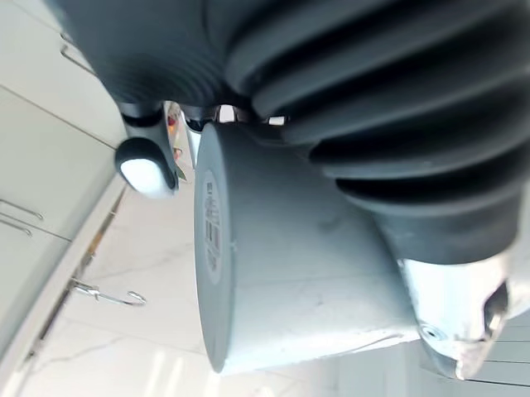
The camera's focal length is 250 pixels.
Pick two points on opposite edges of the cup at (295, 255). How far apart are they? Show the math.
Actual span ~ 6.8 cm
Opposite edges: (276, 148), (314, 358)
Apparent span = sqrt((314 - 276)**2 + (358 - 148)**2) = 213 px
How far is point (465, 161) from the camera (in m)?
0.05
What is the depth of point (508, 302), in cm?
7.4
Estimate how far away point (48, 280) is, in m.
0.79
